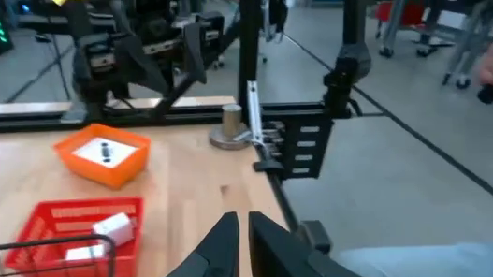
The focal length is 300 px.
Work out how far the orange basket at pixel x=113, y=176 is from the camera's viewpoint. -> 51.3 centimetres
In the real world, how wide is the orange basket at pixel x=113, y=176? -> 15.9 centimetres
